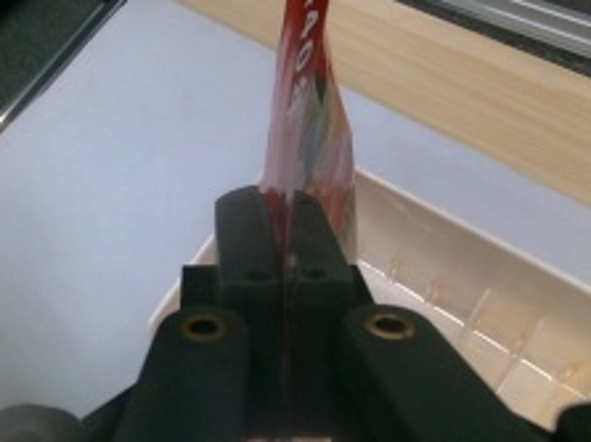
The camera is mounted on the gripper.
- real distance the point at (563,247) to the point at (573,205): 2.9 cm
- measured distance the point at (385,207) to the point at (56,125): 27.7 cm
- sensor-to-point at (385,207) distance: 29.7 cm
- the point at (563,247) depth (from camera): 36.3 cm
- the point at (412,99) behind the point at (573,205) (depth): 6.3 cm
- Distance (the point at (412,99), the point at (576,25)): 103.5 cm
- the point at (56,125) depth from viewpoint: 43.2 cm
